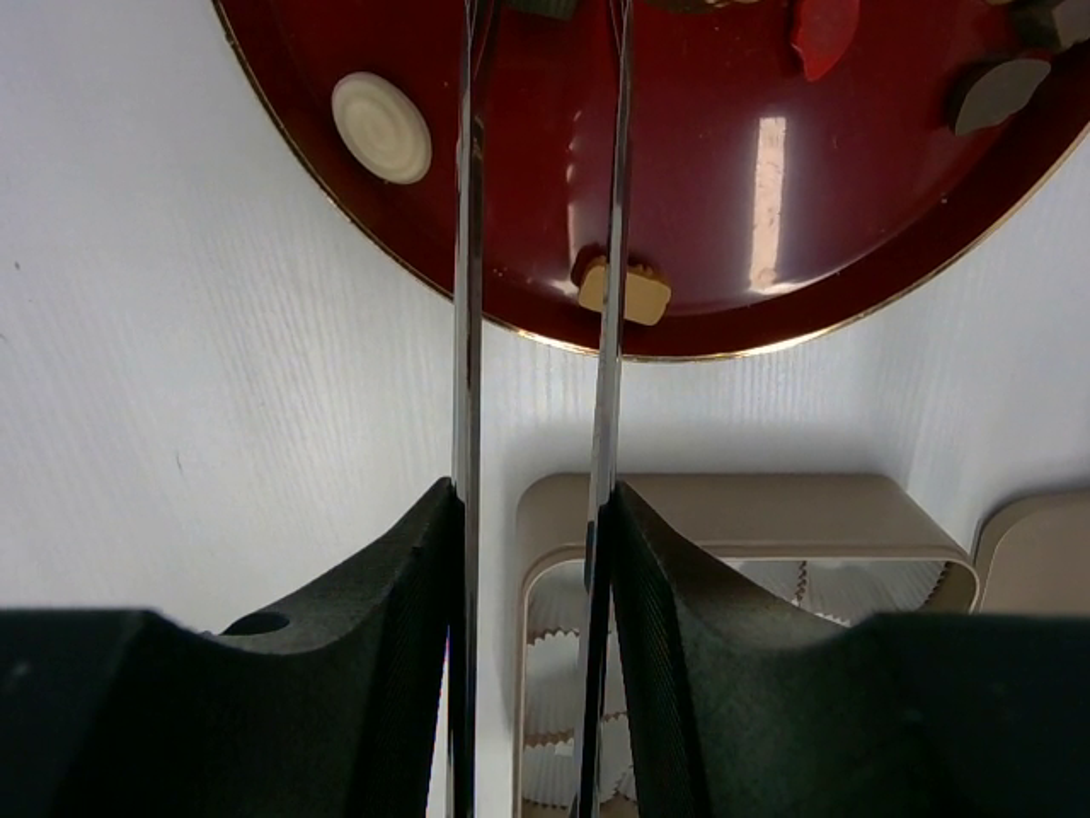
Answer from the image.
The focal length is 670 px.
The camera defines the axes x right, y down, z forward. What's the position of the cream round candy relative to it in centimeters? (-5.4, -9.4, 21.7)
